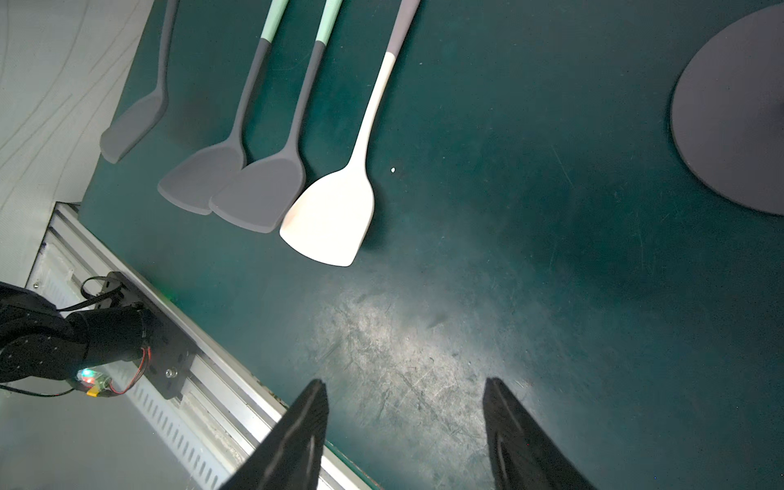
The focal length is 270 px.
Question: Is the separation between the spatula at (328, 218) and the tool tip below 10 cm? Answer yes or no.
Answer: No.

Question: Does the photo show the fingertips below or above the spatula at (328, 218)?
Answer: Below.

